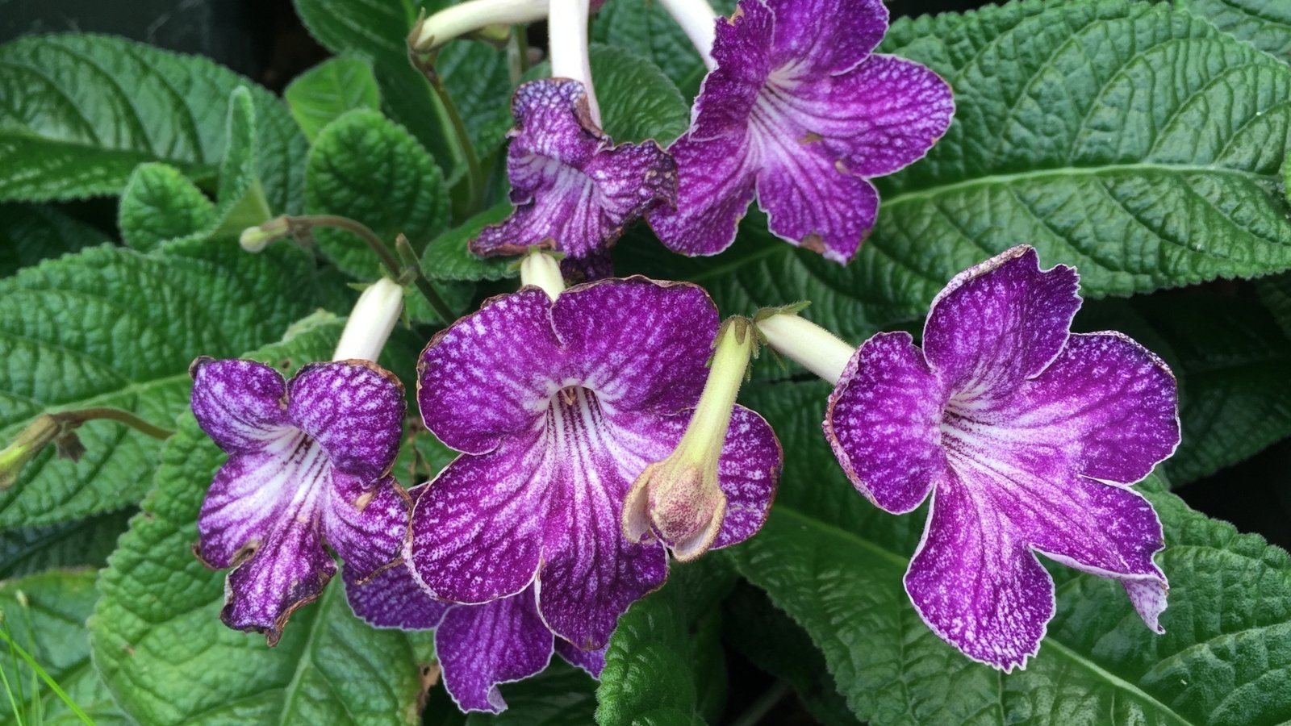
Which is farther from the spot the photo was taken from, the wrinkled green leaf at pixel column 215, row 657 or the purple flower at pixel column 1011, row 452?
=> The wrinkled green leaf
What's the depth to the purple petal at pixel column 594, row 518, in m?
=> About 0.193 m
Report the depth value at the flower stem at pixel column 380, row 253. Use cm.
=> About 24.0 cm
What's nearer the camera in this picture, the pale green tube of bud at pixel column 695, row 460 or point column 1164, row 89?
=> The pale green tube of bud at pixel column 695, row 460
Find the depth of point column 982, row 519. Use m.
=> About 0.188 m
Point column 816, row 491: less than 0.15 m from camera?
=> No
